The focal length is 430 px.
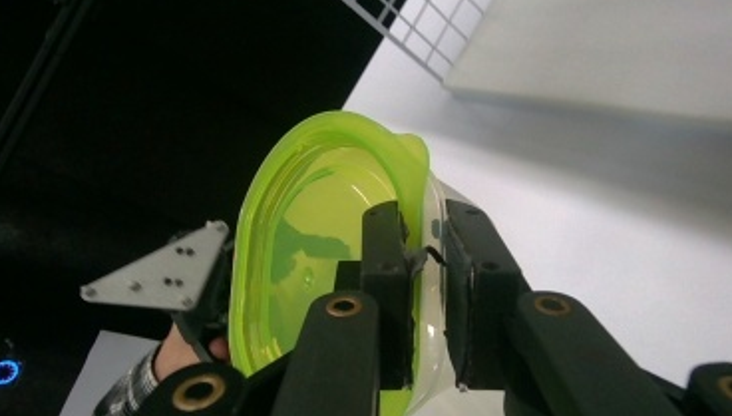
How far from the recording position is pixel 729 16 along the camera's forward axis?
0.193m

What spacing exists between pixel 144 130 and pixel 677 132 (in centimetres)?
113.8

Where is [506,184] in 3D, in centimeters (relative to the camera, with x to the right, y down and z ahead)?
(9.1, -1.6, 27.8)

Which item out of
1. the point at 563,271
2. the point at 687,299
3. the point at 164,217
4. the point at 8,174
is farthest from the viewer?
the point at 164,217

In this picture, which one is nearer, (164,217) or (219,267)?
(219,267)

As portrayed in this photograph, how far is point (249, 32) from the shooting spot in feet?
3.666

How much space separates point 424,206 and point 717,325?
0.135 metres

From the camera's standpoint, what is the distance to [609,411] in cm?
4.9

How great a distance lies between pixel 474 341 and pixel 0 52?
1204 millimetres

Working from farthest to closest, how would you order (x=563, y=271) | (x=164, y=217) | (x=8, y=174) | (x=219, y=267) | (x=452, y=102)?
(x=164, y=217)
(x=8, y=174)
(x=452, y=102)
(x=219, y=267)
(x=563, y=271)

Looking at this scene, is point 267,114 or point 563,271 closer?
point 563,271

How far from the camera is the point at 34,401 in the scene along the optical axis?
1.187 metres

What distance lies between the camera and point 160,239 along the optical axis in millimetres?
1191

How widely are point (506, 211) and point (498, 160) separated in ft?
0.139

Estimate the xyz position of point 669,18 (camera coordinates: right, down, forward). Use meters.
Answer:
(0.157, -0.098, 0.217)

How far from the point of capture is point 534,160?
10.55 inches

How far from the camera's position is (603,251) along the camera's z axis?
0.209m

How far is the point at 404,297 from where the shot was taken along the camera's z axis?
0.268 ft

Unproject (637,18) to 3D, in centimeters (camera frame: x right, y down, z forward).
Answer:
(15.0, -10.4, 23.2)

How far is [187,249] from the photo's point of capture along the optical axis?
0.291m

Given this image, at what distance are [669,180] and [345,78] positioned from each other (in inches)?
45.05

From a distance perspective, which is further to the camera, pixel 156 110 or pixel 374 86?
pixel 156 110

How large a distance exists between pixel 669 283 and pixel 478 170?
146 millimetres
